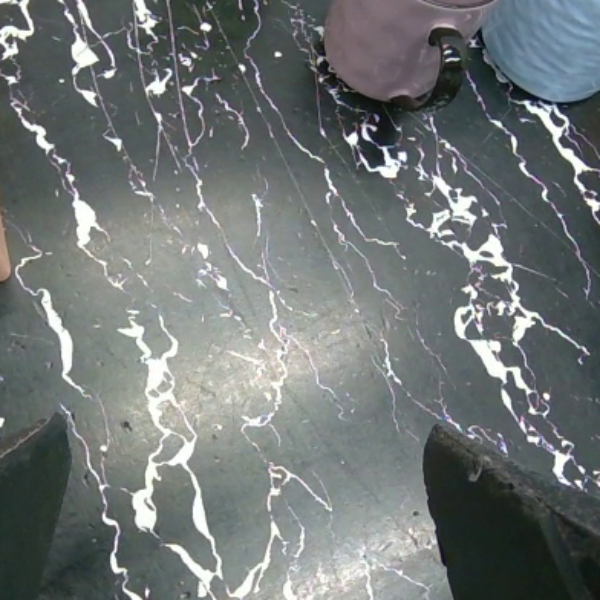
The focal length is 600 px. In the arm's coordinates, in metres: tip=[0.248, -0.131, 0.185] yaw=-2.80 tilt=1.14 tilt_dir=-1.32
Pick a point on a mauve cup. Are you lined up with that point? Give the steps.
Mauve cup: at (395, 40)
Where the gripper would land if lowered straight down: (183, 478)
Gap right in the picture ≈ 0.103 m
Gap up in the picture ≈ 0.237 m
Picture right, in the arm's axes = (cos(yaw), sin(yaw)) = (cos(-2.80), sin(-2.80)) = (-0.942, -0.335)
Picture up, in the arm's axes = (-sin(yaw), cos(yaw)) = (0.335, -0.942)
Move = gap right × picture right + gap up × picture up = 0.103 × (-0.942, -0.335) + 0.237 × (0.335, -0.942) = (-0.018, -0.258) m
Goal = tip + move = (0.248, -0.131) + (-0.018, -0.258) = (0.230, -0.389) m
Distance to move = √((-0.018)² + (-0.258)²) = 0.259 m
Lined up (within 0.02 m)? 0.259 ≥ 0.02, so no
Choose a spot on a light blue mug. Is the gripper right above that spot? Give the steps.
Light blue mug: at (559, 42)
Where the gripper would land if lowered straight down: (183, 478)
Gap right in the picture ≈ 0.219 m
Gap up in the picture ≈ 0.267 m
Picture right, in the arm's axes = (cos(yaw), sin(yaw)) = (cos(-2.80), sin(-2.80)) = (-0.942, -0.335)
Picture up, in the arm's axes = (-sin(yaw), cos(yaw)) = (0.335, -0.942)
Move = gap right × picture right + gap up × picture up = 0.219 × (-0.942, -0.335) + 0.267 × (0.335, -0.942) = (-0.117, -0.325) m
Goal = tip + move = (0.248, -0.131) + (-0.117, -0.325) = (0.131, -0.456) m
Distance to move = √((-0.117)² + (-0.325)²) = 0.345 m
Lined up (within 0.02 m)? 0.345 ≥ 0.02, so no
